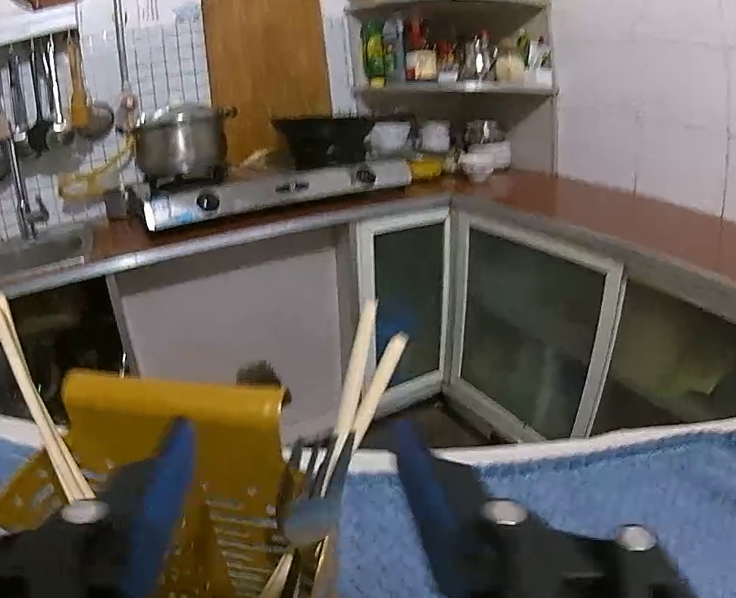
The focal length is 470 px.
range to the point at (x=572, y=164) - 151 centimetres
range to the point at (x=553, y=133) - 153 centimetres
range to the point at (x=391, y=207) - 118 centimetres
